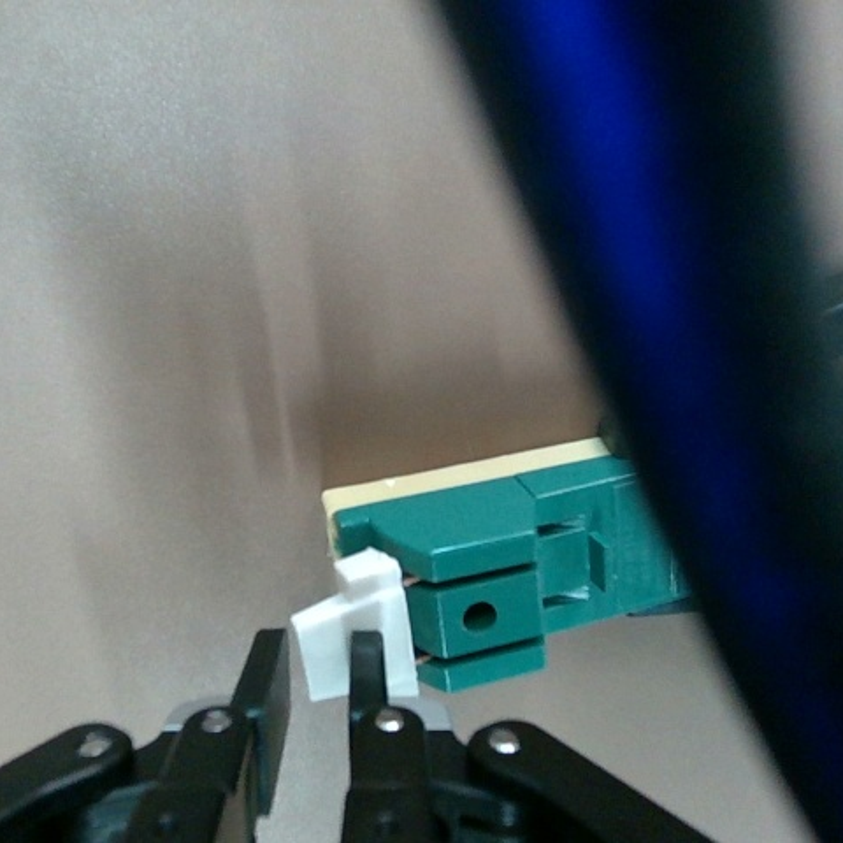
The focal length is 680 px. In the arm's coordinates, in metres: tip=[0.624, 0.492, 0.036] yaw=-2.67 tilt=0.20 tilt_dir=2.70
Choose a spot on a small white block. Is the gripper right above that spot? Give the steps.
Small white block: pixel (367, 601)
Spot straight below the gripper: (314, 671)
Gap right in the image ≈ 0.013 m
Gap up in the image ≈ 0.019 m
Image right, in the arm's axes = (cos(yaw), sin(yaw)) = (cos(-2.67), sin(-2.67)) = (-0.891, -0.454)
Image up, in the arm's axes = (-sin(yaw), cos(yaw)) = (0.454, -0.891)
Move = gap right × image right + gap up × image up = 0.013 × (-0.891, -0.454) + 0.019 × (0.454, -0.891) = (-0.003, -0.023) m
New position = tip + move = (0.624, 0.492) + (-0.003, -0.023) = (0.621, 0.469) m
Length of the move = √((-0.003)² + (-0.023)²) = 0.023 m
Lined up (within 0.02 m)? 0.023 ≥ 0.02, so no
